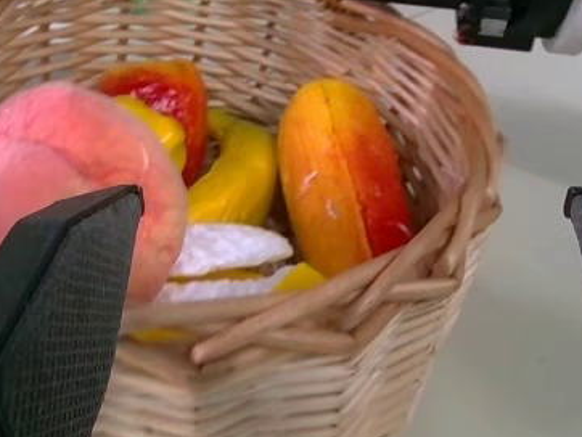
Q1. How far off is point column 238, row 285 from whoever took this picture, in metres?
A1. 0.193 m.

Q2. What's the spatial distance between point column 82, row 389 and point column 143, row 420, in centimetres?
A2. 5.5 cm.

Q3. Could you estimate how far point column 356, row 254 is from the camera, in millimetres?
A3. 217 mm.

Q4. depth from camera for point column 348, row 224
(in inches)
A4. 8.7 in.

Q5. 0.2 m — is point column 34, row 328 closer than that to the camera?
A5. Yes.

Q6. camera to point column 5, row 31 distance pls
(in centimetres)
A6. 24.5 cm.

